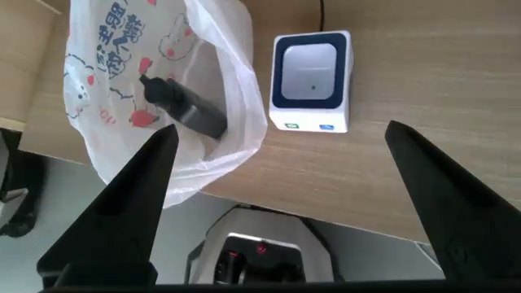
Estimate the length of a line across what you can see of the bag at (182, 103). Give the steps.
Actual size ≈ 23.4 cm
Edge pixels: (65, 103), (261, 103)
Size in the image = 261 − 65 = 196 px
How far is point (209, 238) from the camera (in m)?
0.987
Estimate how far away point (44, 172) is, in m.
1.563
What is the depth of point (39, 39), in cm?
60.6
